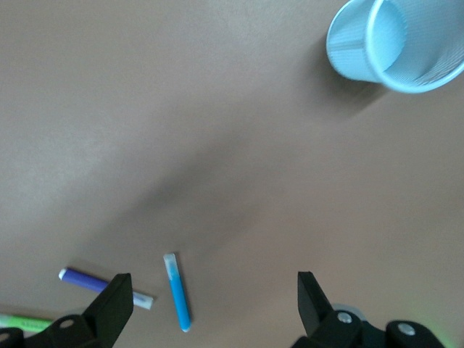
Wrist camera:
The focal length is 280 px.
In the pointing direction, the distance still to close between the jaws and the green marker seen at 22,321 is 23.7 cm.
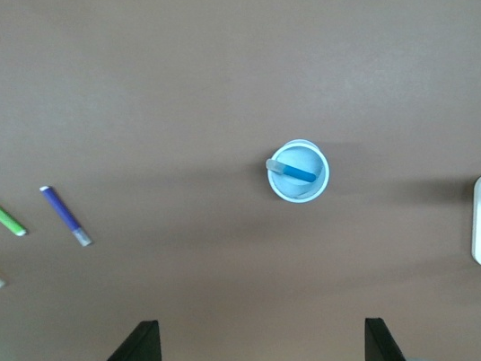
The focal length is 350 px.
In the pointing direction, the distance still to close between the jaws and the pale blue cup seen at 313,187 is 40.5 cm.
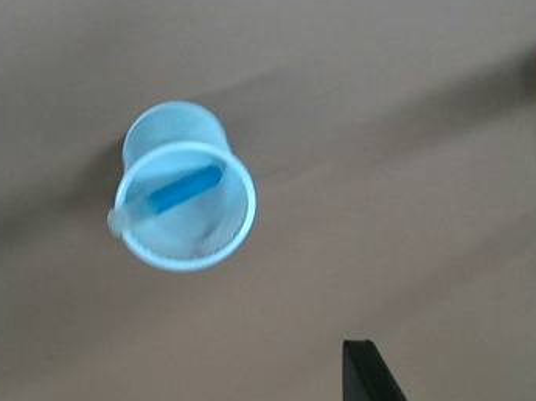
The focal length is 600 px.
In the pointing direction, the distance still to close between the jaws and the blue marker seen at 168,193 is 28.7 cm.
